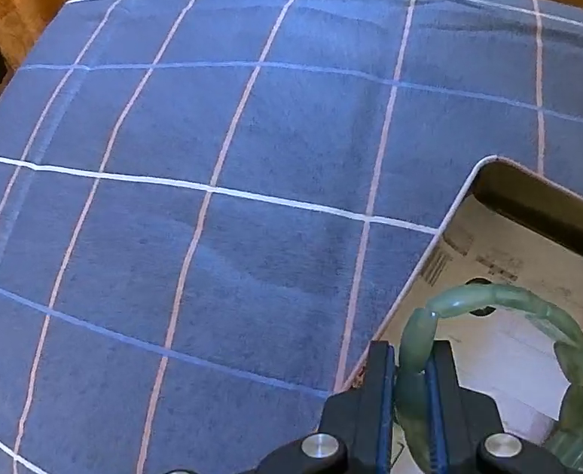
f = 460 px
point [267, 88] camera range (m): 0.28
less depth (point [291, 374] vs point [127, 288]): point [291, 374]
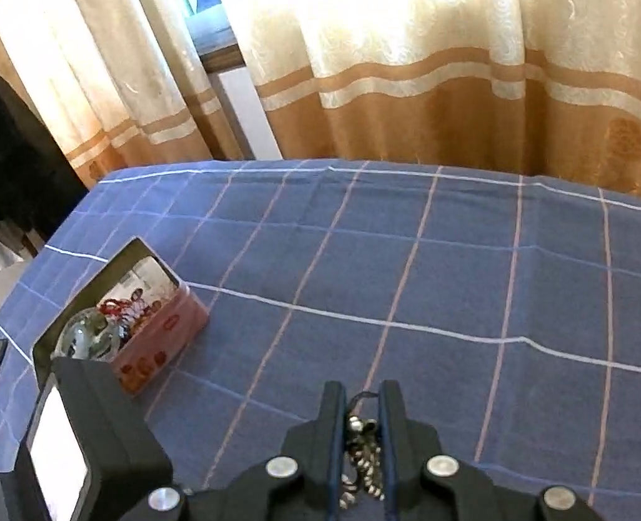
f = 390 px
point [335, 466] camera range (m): 0.08
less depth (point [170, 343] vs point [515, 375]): point [515, 375]
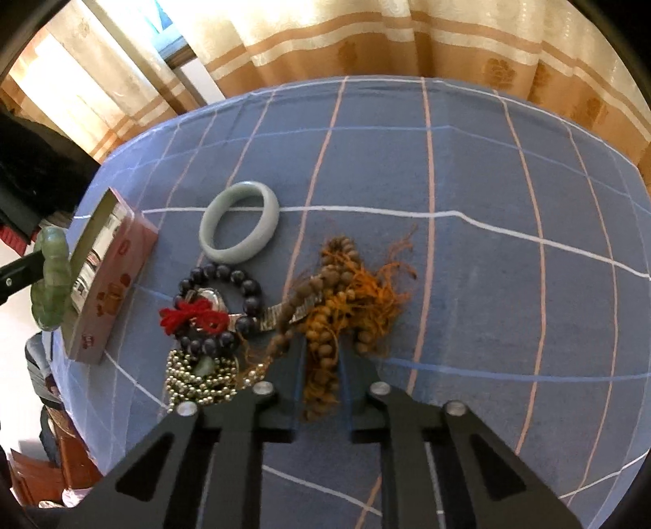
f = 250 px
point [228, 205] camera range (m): 0.20
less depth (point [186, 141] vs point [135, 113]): point [186, 141]
